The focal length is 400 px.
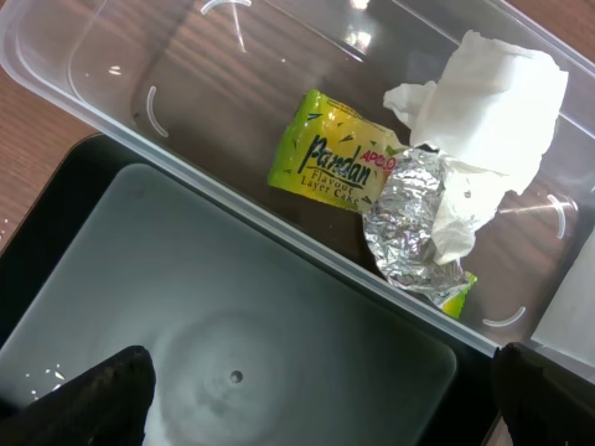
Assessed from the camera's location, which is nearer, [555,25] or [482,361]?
[482,361]

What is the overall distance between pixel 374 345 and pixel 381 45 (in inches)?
7.58

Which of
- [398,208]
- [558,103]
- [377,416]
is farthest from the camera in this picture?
[377,416]

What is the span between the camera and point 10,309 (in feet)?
0.748

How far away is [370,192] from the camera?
23.5 cm

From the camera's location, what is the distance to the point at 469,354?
24.9 centimetres

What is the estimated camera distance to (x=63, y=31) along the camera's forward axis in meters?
0.172

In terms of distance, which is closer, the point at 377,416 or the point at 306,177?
the point at 306,177

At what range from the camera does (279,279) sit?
249 millimetres

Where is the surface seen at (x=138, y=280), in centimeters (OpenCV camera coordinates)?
(-9.3, 3.4, 24.3)

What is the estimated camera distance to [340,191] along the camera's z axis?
9.13 inches

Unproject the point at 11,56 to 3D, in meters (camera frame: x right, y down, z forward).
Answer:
(-0.099, -0.058, 0.146)

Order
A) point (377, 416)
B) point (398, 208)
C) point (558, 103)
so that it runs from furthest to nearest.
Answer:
point (377, 416) → point (398, 208) → point (558, 103)

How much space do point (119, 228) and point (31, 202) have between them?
0.052 metres

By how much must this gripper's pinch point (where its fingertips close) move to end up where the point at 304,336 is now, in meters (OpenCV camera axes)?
(-0.001, 0.036, 0.155)

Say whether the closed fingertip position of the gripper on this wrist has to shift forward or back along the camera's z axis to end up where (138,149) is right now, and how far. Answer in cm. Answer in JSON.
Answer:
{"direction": "forward", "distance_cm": 5.8}

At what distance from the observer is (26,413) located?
2.56 inches

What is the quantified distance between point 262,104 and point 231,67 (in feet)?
0.096

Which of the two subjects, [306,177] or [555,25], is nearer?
[306,177]

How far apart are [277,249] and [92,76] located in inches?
5.78

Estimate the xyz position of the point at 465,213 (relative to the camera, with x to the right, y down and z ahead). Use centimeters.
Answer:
(9.8, -0.5, 22.9)

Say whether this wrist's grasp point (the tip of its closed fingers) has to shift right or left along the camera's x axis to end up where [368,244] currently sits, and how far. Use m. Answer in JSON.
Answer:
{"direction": "right", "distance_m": 0.036}

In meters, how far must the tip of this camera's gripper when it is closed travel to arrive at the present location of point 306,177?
0.142

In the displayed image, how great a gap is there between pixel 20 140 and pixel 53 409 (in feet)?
0.747

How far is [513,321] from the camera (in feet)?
0.854

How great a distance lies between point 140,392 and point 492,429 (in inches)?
8.60

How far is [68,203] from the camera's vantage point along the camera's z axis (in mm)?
224
